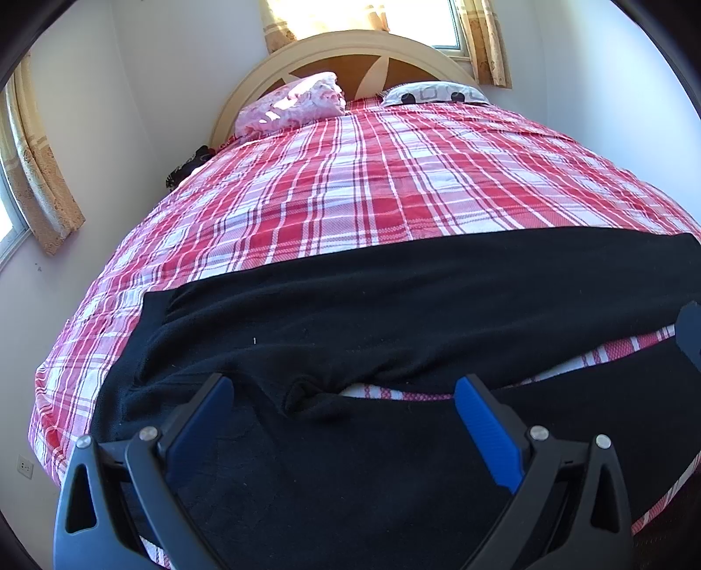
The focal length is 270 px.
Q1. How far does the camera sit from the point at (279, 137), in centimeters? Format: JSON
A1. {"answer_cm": 94.5}

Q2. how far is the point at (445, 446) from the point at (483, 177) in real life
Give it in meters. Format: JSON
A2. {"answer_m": 0.398}

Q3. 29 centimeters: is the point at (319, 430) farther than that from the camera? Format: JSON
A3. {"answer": false}

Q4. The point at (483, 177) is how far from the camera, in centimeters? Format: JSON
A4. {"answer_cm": 35.6}

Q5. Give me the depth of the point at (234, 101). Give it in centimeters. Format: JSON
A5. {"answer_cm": 128.4}

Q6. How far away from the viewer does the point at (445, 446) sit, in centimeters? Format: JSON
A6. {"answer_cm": 12.7}

